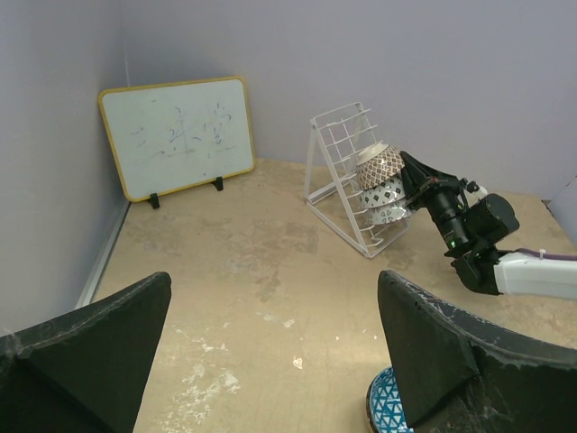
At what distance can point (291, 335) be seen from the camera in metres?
0.595

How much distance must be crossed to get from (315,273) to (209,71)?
18.98 inches

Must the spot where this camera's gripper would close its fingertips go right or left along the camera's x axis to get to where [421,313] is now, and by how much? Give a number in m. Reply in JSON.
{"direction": "right", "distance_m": 0.045}

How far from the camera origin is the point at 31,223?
445mm

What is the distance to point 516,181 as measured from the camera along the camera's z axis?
3.286ft

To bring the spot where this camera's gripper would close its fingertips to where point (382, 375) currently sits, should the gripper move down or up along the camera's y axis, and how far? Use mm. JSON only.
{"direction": "down", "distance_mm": 204}

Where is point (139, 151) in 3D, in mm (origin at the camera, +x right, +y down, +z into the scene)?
(-298, -132, 675)

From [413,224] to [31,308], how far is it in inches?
29.68

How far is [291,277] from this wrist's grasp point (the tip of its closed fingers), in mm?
534

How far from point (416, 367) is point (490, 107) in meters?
0.903

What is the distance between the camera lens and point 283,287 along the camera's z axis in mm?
657

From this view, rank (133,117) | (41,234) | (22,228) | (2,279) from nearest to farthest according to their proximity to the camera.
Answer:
(2,279), (22,228), (41,234), (133,117)

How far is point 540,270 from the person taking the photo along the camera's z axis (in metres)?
0.503

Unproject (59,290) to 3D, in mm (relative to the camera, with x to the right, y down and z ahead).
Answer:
(-356, 109, 528)

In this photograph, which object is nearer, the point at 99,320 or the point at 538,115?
the point at 99,320

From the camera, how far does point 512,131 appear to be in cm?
88.0

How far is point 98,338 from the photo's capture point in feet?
0.300

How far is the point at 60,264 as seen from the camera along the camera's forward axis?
0.528m

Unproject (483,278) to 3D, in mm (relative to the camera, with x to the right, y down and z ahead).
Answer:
(314, 97, 572)

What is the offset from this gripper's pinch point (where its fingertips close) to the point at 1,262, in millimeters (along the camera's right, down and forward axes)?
(-324, 25, 247)

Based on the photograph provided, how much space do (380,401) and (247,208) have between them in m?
0.455

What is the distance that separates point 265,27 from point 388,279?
690mm

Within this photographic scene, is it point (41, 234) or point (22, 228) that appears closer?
point (22, 228)

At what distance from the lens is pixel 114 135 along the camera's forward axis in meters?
0.641

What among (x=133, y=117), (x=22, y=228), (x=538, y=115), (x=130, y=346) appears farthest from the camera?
(x=538, y=115)

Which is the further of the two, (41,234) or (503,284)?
(503,284)

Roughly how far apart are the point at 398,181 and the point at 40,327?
2.163ft
